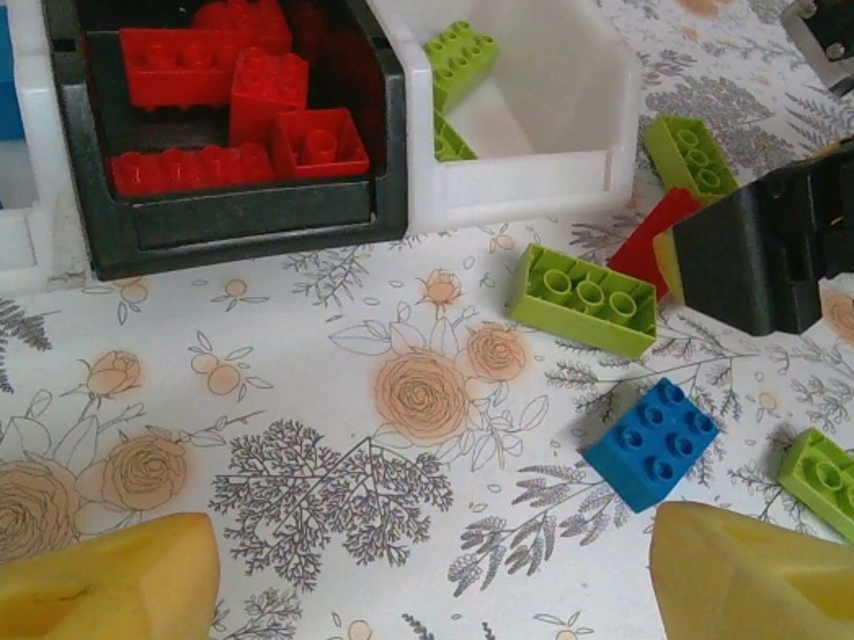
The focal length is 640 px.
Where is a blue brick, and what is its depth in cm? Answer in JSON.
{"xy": [649, 441], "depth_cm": 25.2}
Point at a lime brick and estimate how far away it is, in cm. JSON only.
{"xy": [583, 299], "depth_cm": 28.1}
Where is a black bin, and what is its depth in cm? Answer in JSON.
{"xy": [239, 216], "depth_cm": 23.8}
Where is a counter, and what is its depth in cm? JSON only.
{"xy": [304, 407], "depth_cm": 24.4}
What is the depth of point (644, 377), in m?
0.29
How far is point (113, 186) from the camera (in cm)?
21.7
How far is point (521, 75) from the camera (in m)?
0.36
